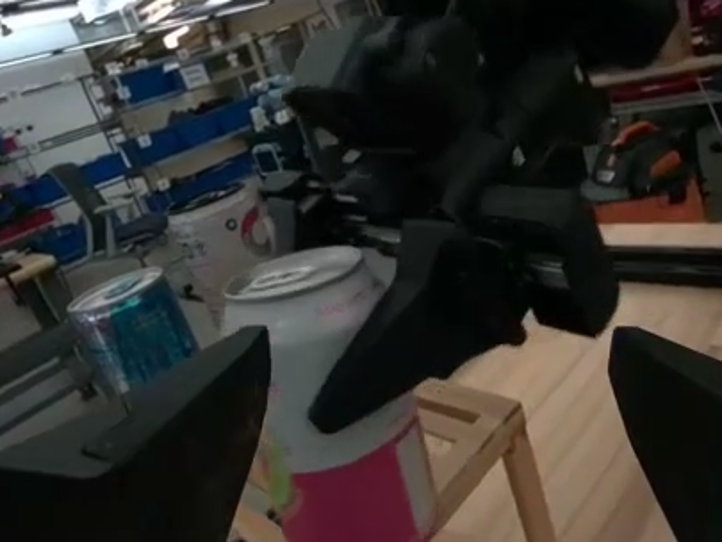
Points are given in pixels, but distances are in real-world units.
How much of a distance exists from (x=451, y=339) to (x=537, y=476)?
0.20m

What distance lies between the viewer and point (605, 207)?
2.24 meters

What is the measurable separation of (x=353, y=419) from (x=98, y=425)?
0.14 meters

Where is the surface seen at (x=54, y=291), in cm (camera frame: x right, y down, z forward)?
(-135.0, 8.9, 263.3)

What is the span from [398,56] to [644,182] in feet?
7.25

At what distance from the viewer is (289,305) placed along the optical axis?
7.76 inches

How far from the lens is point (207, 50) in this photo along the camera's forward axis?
17.311 ft

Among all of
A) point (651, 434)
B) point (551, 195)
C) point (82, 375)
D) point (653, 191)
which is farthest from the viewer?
point (82, 375)

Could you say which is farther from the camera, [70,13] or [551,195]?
[70,13]

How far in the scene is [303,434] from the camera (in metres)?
0.20

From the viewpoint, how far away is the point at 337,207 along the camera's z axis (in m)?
0.27

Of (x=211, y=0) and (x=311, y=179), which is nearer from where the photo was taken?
(x=311, y=179)

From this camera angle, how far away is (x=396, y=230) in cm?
24.7

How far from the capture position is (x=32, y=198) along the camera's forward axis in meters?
4.01

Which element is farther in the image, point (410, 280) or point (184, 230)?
point (184, 230)

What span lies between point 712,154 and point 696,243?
268.3 cm

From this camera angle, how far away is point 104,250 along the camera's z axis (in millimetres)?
4010

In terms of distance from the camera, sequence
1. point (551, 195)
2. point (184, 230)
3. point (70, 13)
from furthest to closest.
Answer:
1. point (70, 13)
2. point (184, 230)
3. point (551, 195)

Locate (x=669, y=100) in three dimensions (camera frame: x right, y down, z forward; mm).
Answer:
(1726, -953, 3082)

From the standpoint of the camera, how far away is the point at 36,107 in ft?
15.89

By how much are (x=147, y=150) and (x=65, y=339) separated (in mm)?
2961

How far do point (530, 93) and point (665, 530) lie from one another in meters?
0.35

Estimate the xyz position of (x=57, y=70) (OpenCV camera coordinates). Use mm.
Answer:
(-2512, -1670, 4896)
